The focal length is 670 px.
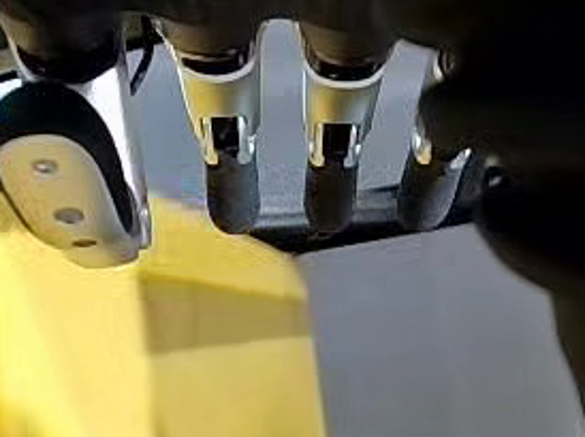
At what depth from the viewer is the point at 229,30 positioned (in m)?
0.13

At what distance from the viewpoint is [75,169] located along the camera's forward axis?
104 mm

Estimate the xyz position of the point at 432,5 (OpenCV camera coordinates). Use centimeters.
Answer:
(1.2, -1.8, 6.4)

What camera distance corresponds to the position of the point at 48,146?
0.10 metres

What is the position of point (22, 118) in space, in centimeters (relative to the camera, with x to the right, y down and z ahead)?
(-3.8, -1.3, 9.8)

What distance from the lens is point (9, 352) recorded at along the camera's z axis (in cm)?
17.1

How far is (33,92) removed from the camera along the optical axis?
97mm

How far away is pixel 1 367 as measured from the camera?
166 mm

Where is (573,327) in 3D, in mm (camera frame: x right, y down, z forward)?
(24, 9, 58)

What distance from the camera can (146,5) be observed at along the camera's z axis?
0.08 meters

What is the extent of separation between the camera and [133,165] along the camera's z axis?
0.362 ft

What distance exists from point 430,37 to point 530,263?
0.02m

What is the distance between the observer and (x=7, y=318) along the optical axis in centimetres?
17.4
